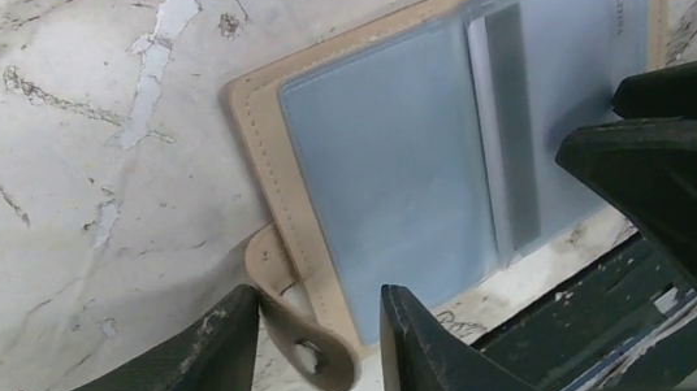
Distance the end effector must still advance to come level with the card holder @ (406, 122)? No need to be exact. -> 2 in
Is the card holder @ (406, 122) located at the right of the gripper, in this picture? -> yes
